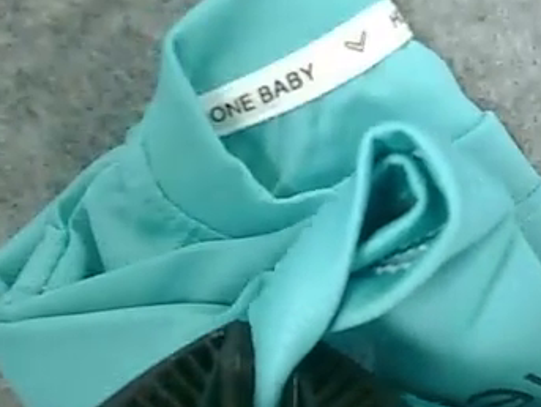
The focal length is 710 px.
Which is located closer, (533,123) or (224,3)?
(224,3)

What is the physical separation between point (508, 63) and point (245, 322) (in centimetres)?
9.4

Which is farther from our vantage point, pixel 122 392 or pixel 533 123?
pixel 533 123

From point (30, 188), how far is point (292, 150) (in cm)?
6.9

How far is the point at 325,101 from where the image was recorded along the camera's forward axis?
138mm

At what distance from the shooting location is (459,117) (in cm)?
13.9

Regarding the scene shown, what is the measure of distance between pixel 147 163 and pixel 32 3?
0.183 feet

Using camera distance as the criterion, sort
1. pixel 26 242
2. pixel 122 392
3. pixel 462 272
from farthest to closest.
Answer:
pixel 26 242, pixel 462 272, pixel 122 392

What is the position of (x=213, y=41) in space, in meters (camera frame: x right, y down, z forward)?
(-0.010, -0.030, 0.133)

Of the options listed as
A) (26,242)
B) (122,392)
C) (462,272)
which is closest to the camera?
(122,392)

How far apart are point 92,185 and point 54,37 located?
43 millimetres

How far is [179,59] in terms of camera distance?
13.1 cm

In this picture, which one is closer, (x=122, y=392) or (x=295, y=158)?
(x=122, y=392)

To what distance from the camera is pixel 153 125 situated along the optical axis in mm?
138

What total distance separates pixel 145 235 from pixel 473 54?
3.56 inches

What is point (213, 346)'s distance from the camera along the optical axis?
0.403 ft

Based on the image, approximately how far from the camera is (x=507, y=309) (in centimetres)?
13.2

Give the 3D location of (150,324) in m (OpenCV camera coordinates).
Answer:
(-0.024, 0.024, 0.142)

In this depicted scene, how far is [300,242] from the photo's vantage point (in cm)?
13.3

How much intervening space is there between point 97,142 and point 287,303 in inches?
2.82

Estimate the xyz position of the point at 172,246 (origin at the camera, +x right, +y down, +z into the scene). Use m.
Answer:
(-0.020, 0.009, 0.145)

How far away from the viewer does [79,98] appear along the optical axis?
6.71 inches

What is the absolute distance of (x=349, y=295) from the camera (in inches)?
4.71
